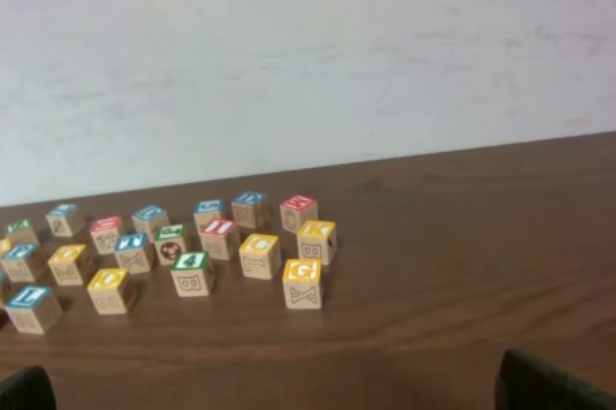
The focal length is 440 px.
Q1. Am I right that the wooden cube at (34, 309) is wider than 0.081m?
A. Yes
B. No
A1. B.

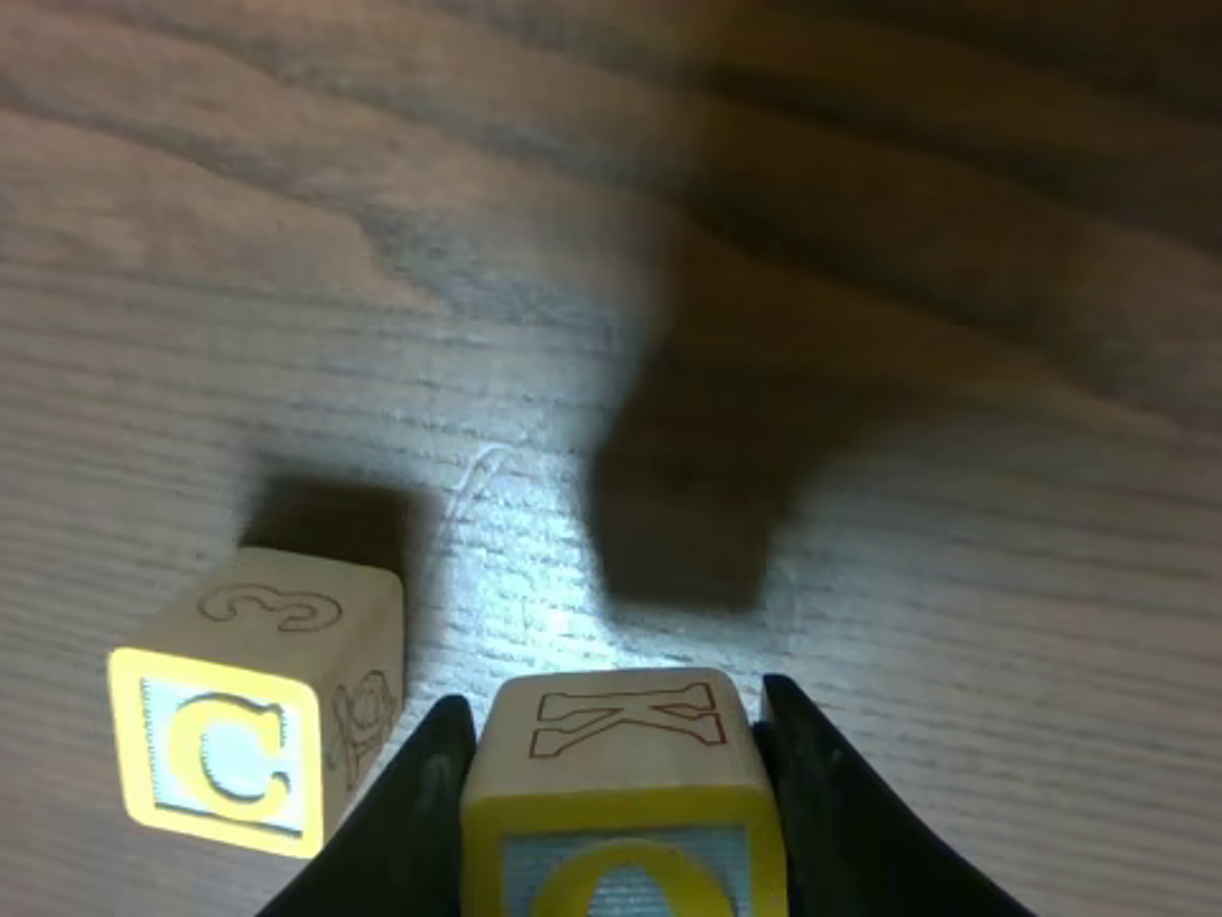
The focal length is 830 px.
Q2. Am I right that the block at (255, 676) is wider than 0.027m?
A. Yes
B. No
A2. A.

